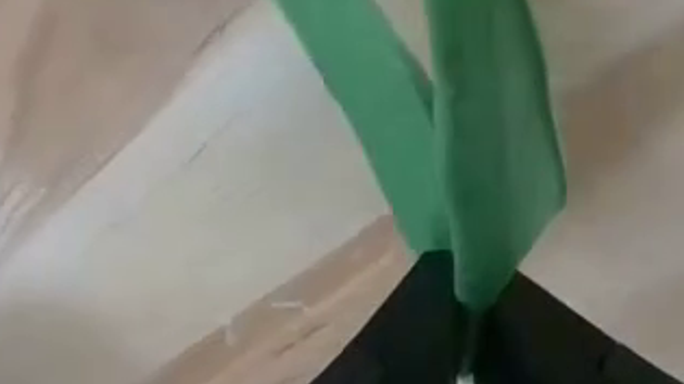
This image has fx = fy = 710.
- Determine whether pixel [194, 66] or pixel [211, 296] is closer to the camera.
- Pixel [194, 66]
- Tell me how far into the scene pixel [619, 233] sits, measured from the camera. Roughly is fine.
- 13 cm
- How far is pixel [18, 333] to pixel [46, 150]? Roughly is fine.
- 6 cm
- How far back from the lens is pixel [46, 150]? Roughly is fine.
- 14 cm
